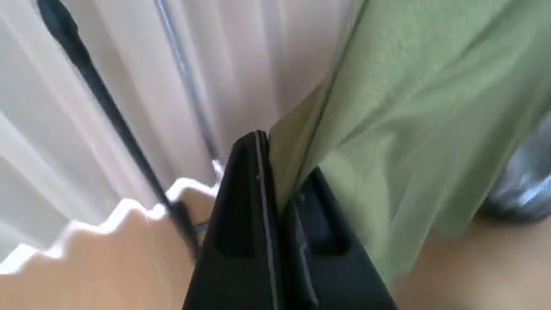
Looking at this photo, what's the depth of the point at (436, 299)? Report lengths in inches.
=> 39.3 inches
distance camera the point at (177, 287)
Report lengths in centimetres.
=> 108.3 centimetres
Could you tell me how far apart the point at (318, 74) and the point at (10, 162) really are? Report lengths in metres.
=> 0.873 metres
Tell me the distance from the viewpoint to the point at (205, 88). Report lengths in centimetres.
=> 91.6 centimetres
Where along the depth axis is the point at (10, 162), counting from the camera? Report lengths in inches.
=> 35.5 inches
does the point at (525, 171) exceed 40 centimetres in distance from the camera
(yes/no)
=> yes
